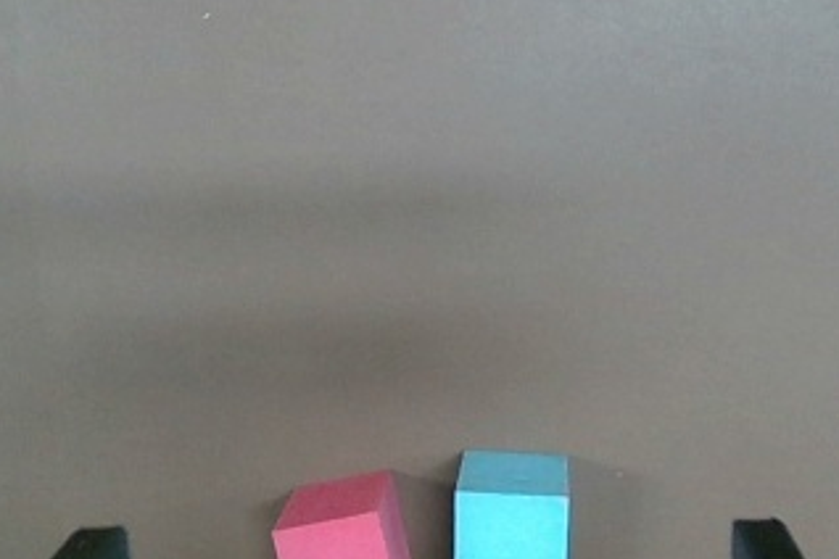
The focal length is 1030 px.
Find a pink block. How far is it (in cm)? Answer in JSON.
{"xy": [341, 541], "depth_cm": 55.1}
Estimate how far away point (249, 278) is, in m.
0.594
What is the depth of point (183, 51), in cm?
58.0
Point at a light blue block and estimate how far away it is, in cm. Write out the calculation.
Location: (510, 491)
Endpoints: (455, 524), (568, 524)
Span in pixels = 568 - 455 = 113 px
Physical span ~ 6.1 cm
Distance = focal length * physical span / span in pixels = 1030 * 6.1 / 113 = 55.6 cm
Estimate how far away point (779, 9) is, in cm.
56.7
